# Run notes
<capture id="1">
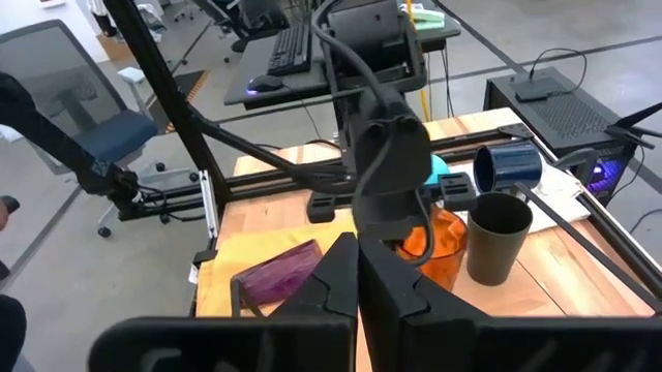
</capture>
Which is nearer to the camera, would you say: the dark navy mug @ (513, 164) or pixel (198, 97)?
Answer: the dark navy mug @ (513, 164)
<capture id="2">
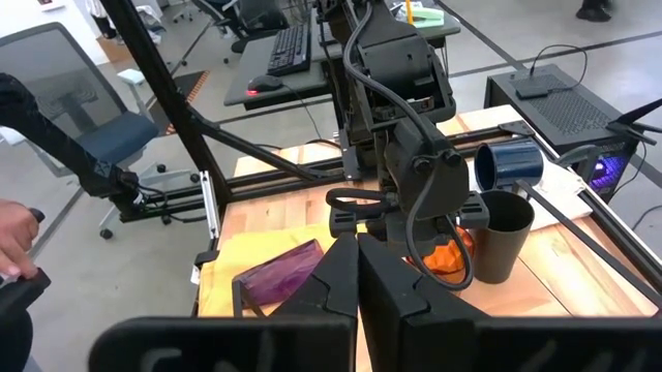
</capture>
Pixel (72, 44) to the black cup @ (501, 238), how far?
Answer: 2.330 m
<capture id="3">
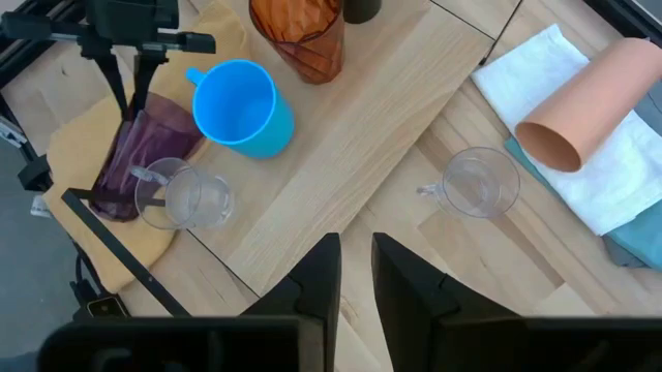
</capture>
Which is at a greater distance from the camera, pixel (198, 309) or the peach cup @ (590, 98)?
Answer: pixel (198, 309)
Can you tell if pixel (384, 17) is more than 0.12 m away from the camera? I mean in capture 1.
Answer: yes
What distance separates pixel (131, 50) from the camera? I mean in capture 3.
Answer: 0.503 m
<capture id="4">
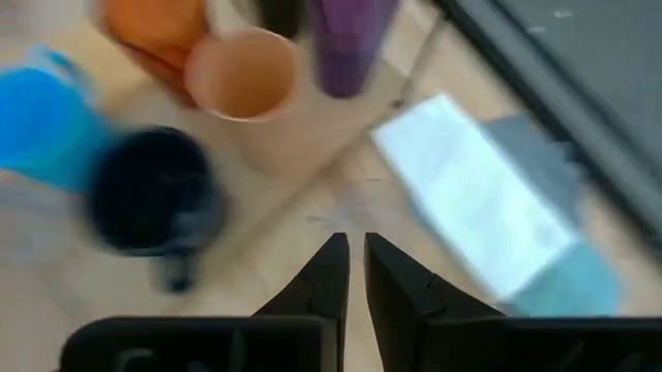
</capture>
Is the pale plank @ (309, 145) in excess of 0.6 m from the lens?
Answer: no
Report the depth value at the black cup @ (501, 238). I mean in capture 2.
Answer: 0.418 m
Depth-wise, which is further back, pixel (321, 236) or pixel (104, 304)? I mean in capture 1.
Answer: pixel (104, 304)
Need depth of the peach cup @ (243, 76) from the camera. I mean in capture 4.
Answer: 0.274 m
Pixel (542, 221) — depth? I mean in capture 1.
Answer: 0.609 m
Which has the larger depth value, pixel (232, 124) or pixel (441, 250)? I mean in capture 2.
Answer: pixel (232, 124)
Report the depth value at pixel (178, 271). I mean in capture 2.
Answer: 1.763 m
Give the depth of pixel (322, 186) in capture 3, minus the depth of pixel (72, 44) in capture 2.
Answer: -1.448 m
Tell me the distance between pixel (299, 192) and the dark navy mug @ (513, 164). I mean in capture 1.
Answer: 0.450 m
